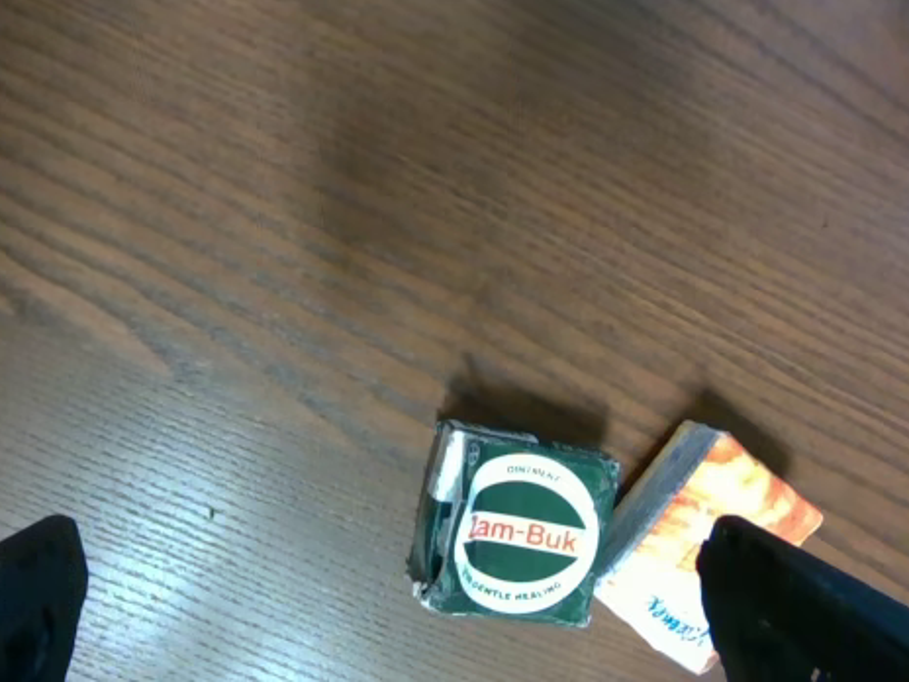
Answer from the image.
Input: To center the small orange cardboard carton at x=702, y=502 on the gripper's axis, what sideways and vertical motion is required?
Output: 11.0 cm to the right, 7.9 cm down
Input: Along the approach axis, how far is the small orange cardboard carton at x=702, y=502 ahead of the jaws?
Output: roughly 10.1 cm
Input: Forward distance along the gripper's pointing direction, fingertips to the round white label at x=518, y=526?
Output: roughly 9.5 cm
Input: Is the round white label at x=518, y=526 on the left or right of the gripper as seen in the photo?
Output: right
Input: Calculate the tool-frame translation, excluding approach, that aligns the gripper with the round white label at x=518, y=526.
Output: 4.5 cm to the right, 8.3 cm down
